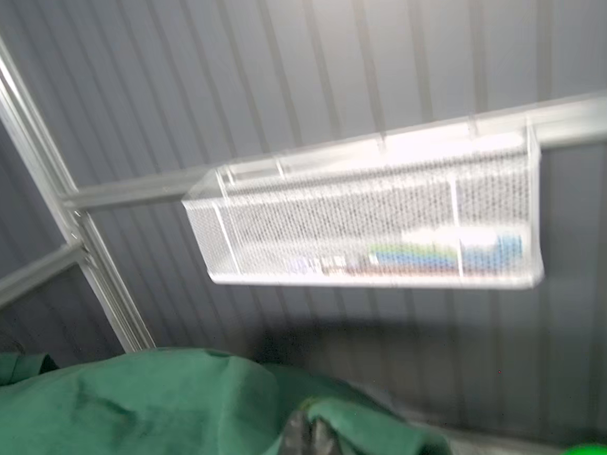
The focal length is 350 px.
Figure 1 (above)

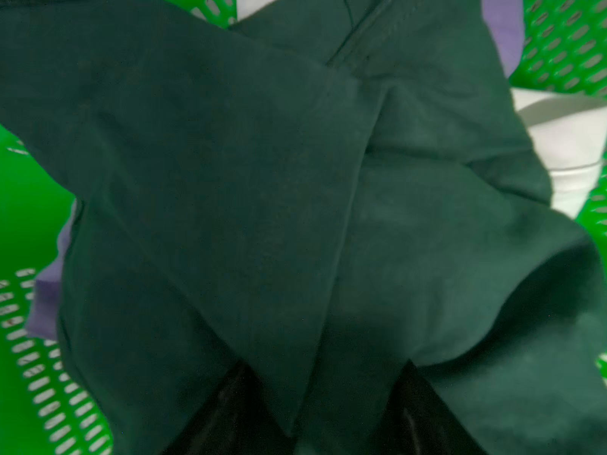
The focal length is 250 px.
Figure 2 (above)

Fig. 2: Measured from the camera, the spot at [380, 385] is 7.8 cm away.
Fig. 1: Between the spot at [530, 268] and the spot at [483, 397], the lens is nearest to the spot at [530, 268].
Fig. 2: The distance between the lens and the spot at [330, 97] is 9.2 cm.
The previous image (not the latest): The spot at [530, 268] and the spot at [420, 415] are 41.1 cm apart.
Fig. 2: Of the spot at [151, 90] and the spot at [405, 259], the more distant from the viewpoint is the spot at [151, 90].
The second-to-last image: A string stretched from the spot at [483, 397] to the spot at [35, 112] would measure 91.0 cm.
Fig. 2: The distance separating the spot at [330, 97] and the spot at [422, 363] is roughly 9.1 cm.
